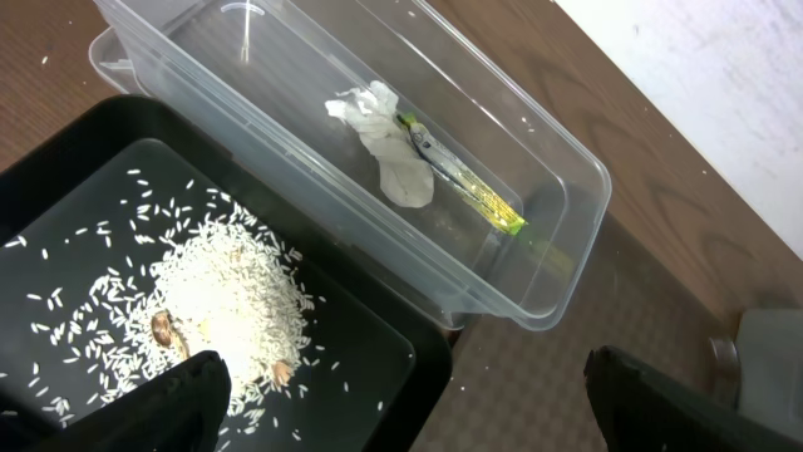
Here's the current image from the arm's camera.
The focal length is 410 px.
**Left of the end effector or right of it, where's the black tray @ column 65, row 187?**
The black tray @ column 65, row 187? left.

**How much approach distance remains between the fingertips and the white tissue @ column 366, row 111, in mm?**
About 235 mm, forward only.

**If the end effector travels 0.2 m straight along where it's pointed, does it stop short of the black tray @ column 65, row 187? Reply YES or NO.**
NO

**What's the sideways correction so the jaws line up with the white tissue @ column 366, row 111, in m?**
Estimate: 0.027 m left.

